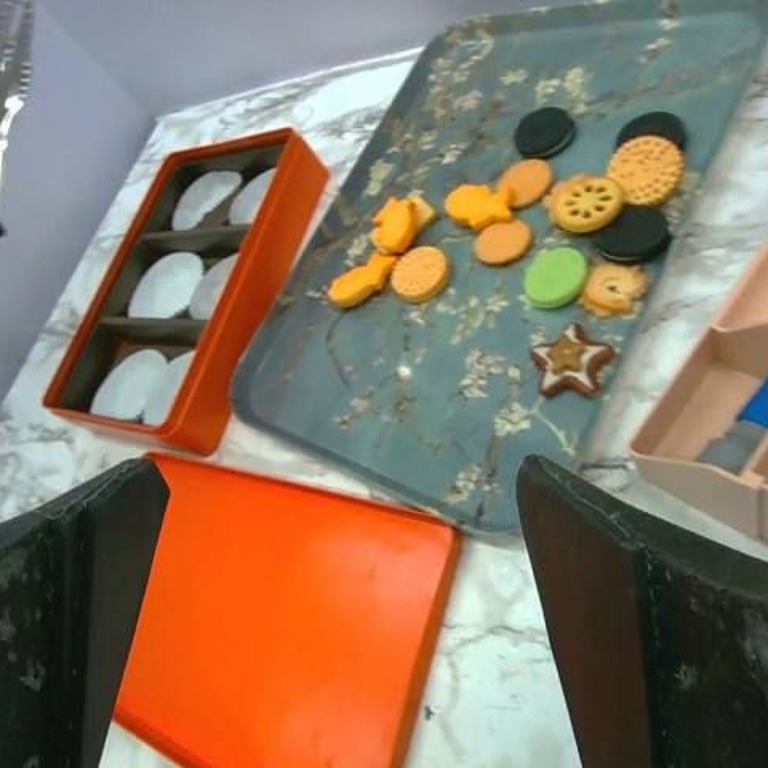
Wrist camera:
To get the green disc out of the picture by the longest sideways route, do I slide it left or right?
left
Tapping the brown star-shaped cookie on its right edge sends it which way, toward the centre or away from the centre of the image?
toward the centre
